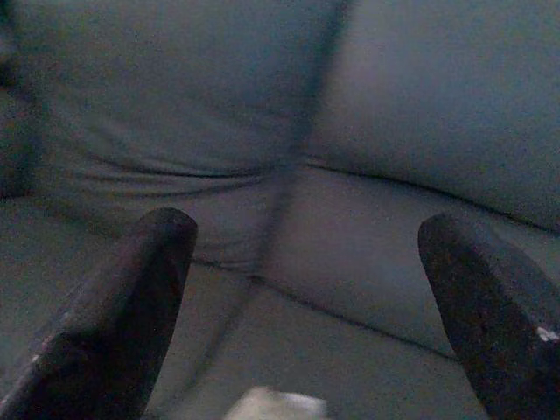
What's the depth of the spot at pixel (529, 381) in this frame, in centimeters?

5.9 cm

If I'm looking through this camera, how far away is the spot at pixel (13, 52), in centimeters?

56.4 cm

Let me check the distance from the spot at pixel (519, 368) to the spot at pixel (13, 52). [centimeters]

74.4 cm

Quick one: depth of the spot at pixel (264, 127), in centimeters?

55.5 cm

Please identify which of the spot at pixel (280, 344) and the spot at pixel (519, 368) is nearest the camera.

the spot at pixel (519, 368)

